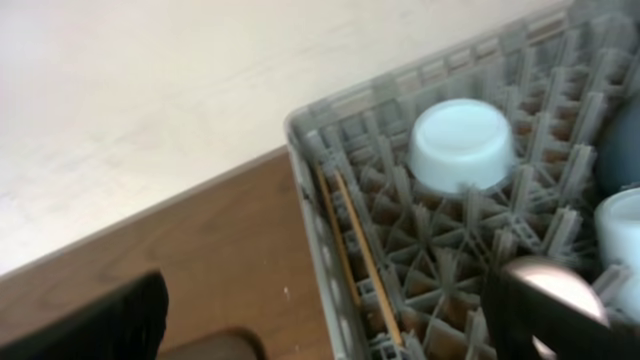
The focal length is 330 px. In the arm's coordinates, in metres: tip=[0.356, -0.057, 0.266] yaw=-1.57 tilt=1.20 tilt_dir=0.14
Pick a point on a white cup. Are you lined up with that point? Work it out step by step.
White cup: pixel (461, 146)
Where the gripper would land, going straight down: below the image
Gap right in the image ≈ 0.096 m
Gap up in the image ≈ 0.215 m
Image right, in the arm's axes = (cos(yaw), sin(yaw)) = (cos(-1.57), sin(-1.57)) = (0.001, -1.000)
Image up, in the arm's axes = (-sin(yaw), cos(yaw)) = (1.000, 0.001)
Move = gap right × image right + gap up × image up = 0.096 × (0.001, -1.000) + 0.215 × (1.000, 0.001) = (0.215, -0.096) m
New position = tip + move = (0.356, -0.057) + (0.215, -0.096) = (0.571, -0.153) m
Length of the move = √(0.215² + (-0.096)²) = 0.235 m
Lined up (within 0.02 m)? 0.235 ≥ 0.02, so no
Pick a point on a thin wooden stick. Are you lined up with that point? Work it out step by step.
Thin wooden stick: pixel (383, 299)
Where the gripper would land, going straight down: below the image
Gap right in the image ≈ -0.016 m
Gap up in the image ≈ 0.099 m
Image right, in the arm's axes = (cos(yaw), sin(yaw)) = (cos(-1.57), sin(-1.57)) = (0.001, -1.000)
Image up, in the arm's axes = (-sin(yaw), cos(yaw)) = (1.000, 0.001)
Move = gap right × image right + gap up × image up = -0.016 × (0.001, -1.000) + 0.099 × (1.000, 0.001) = (0.099, 0.016) m
New position = tip + move = (0.356, -0.057) + (0.099, 0.016) = (0.455, -0.041) m
Length of the move = √(0.099² + 0.016²) = 0.100 m
Lined up (within 0.02 m)? 0.100 ≥ 0.02, so no
